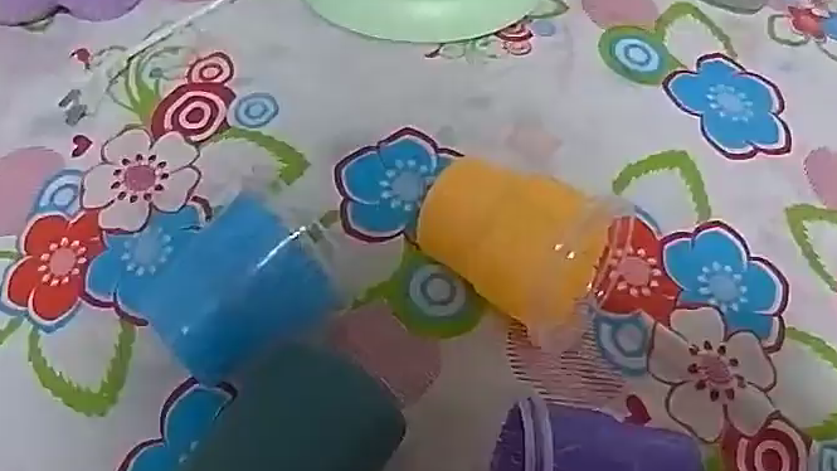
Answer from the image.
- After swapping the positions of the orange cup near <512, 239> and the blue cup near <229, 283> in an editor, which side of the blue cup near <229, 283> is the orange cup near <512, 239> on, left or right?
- left
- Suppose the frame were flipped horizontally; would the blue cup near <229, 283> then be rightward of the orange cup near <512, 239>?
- yes
